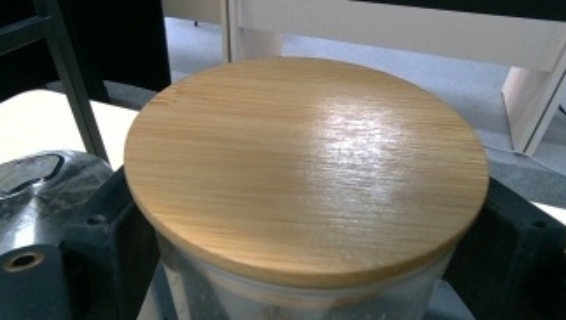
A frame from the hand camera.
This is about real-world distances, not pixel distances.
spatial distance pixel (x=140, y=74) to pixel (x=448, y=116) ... 145.7 cm
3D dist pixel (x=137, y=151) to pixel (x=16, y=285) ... 2.9 cm
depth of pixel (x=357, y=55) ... 218.1 cm
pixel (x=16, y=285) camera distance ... 5.6 cm
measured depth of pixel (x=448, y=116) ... 8.6 cm
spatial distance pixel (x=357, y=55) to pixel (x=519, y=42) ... 100.8 cm
